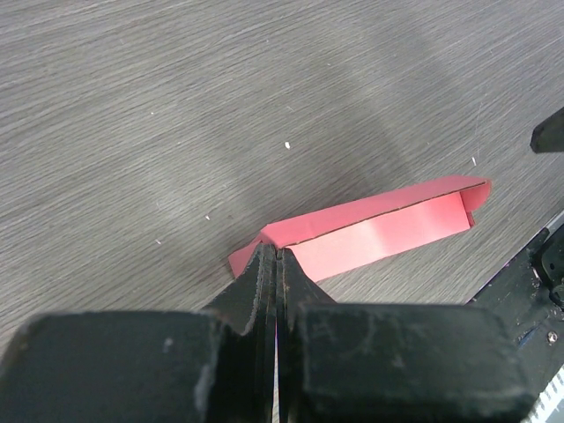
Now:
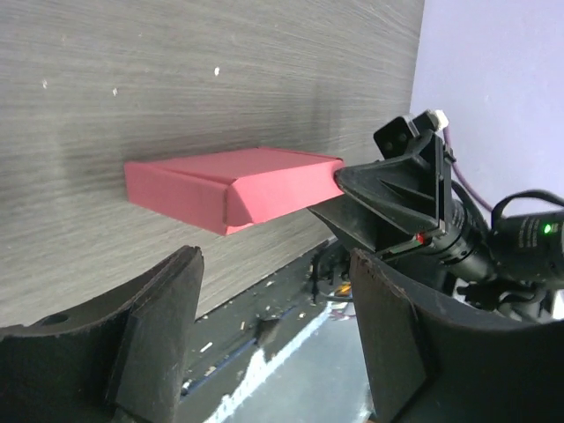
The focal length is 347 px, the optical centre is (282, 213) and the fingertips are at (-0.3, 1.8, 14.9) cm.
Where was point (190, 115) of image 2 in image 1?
[280, 196]
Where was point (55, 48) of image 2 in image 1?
[155, 213]
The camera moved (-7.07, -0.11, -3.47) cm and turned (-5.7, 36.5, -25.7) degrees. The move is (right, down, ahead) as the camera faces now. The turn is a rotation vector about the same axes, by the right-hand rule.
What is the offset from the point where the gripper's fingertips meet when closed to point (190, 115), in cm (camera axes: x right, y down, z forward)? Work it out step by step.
In image 1: (280, 196)
Lens distortion: small
Corrected for the turn = (280, 196) rotated by (5.7, -36.5, 25.7) degrees = (50, 95)
Shift in x = 50 - 190 = -140 px
Pixels from centre = 50 - 282 = -232 px
Depth = (focal length × move right - pixels from centre × move ahead) / shift = (347 × (-7.07) - (-232) × (-3.47)) / (-140) = (-2453.29 - 805.04) / (-140) = -3258.33 / (-140) = 23.3 cm
Right of the camera = (x - centre x) × depth / focal length = (190 - 282) × 23.3 / 347 = -6.2 cm
Down from the camera = (y - centre y) × depth / focal length = (115 - 213) × 23.3 / 347 = -6.6 cm
From the fingertips = (right, down, depth) - fingertips = (-6.2, -6.6, 23.3) - (-0.3, 1.8, 14.9) = (-5.9, -8.4, 8.4) cm
Between the fingers? no
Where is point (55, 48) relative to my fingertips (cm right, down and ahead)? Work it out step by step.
In image 1: (155, 213)
Lens distortion: small
Corrected for the turn = (155, 213) rotated by (5.7, -36.5, 25.7) degrees = (-200, -2)
Shift in x = -200 - 55 = -255 px
Pixels from centre = -200 - 282 = -482 px
Depth = (focal length × move right - pixels from centre × move ahead) / shift = (347 × (-7.07) - (-482) × (-3.47)) / (-255) = (-2453.29 - 1672.54) / (-255) = -4125.83 / (-255) = 16.2 cm
Right of the camera = (x - centre x) × depth / focal length = (55 - 282) × 16.2 / 347 = -10.6 cm
Down from the camera = (y - centre y) × depth / focal length = (48 - 213) × 16.2 / 347 = -7.7 cm
From the fingertips = (right, down, depth) - fingertips = (-10.6, -7.7, 16.2) - (-0.3, 1.8, 14.9) = (-10.3, -9.5, 1.3) cm
Between the fingers? no
